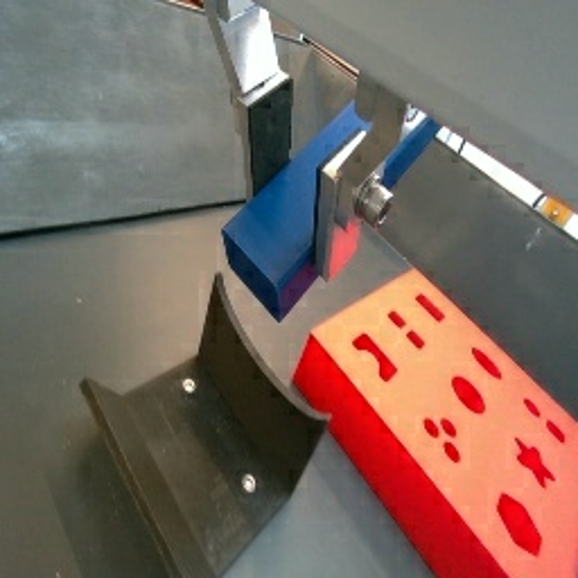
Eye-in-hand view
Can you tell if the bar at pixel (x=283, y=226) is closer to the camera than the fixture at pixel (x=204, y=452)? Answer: yes
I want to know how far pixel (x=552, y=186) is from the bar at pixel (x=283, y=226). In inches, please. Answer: 3.6
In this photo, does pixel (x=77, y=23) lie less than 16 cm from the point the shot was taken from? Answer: no
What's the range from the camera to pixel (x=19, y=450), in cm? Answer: 22.2
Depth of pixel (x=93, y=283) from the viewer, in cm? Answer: 32.7
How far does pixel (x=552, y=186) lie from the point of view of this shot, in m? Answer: 0.056
